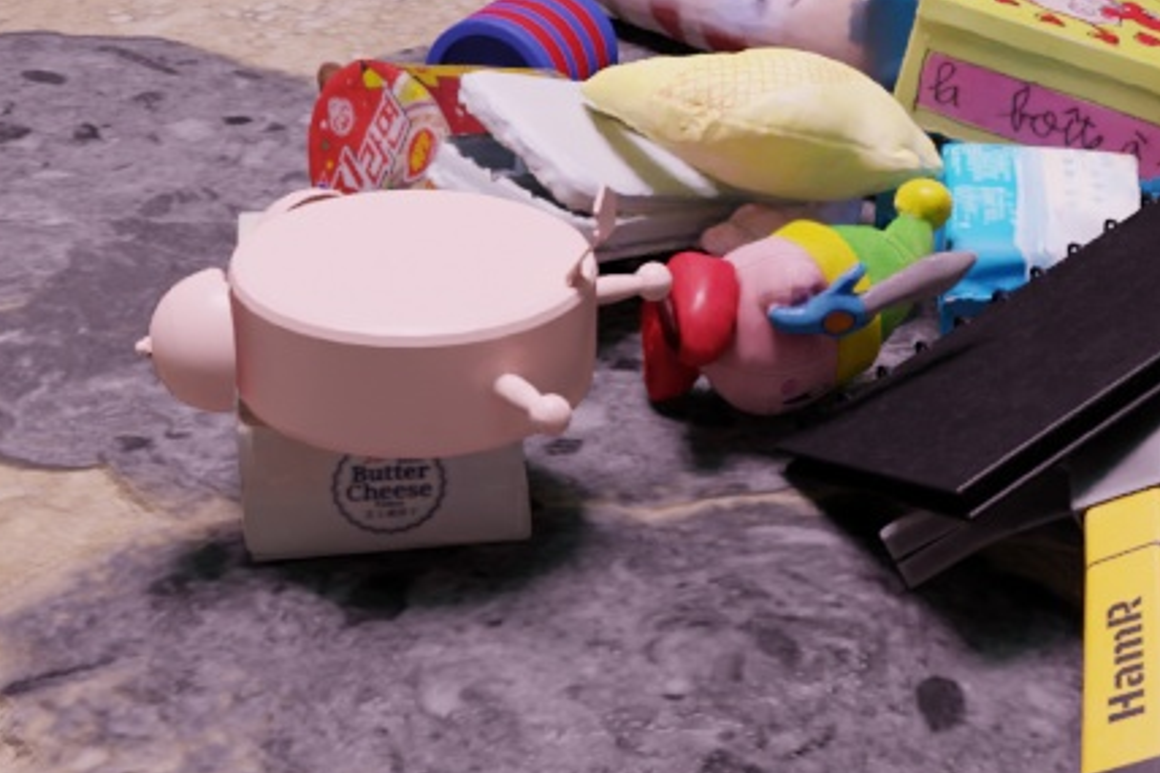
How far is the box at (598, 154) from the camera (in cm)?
113.3
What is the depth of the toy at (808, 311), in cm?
100.0
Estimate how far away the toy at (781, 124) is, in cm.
111.0
